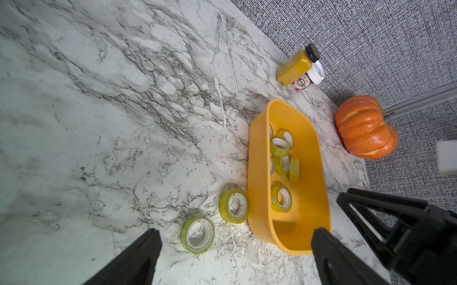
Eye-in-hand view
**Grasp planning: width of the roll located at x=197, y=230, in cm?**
4.2 centimetres

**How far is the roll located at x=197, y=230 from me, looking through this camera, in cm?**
21.2 centimetres

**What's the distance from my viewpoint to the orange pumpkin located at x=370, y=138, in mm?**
495 millimetres

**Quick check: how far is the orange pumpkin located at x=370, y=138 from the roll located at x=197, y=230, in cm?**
56.4 centimetres

